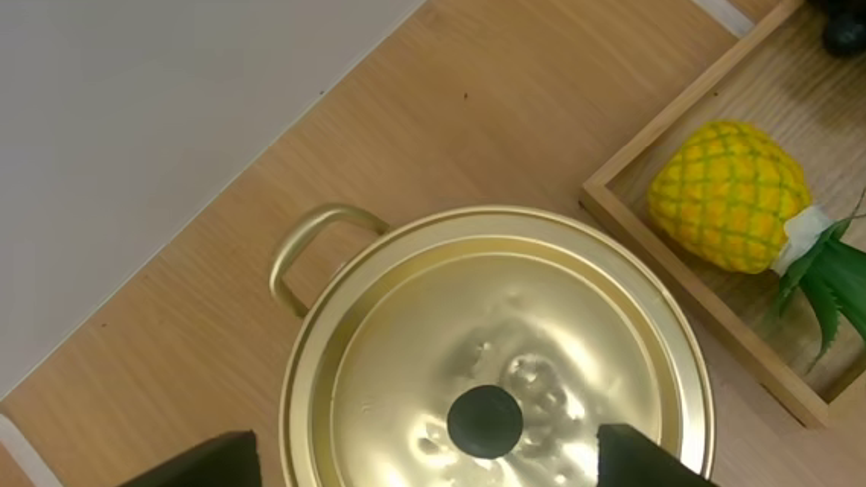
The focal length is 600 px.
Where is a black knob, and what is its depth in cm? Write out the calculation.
Location: (486, 419)
Opposite edges: (484, 385), (484, 458)
Size in pixels = 458 - 385 = 73 px
Physical size ≈ 2.5 cm
Depth = focal length · physical size / size in pixels = 600 · 2.5 / 73 = 20.5 cm
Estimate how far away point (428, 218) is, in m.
0.242
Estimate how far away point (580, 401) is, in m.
0.231
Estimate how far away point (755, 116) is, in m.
0.303
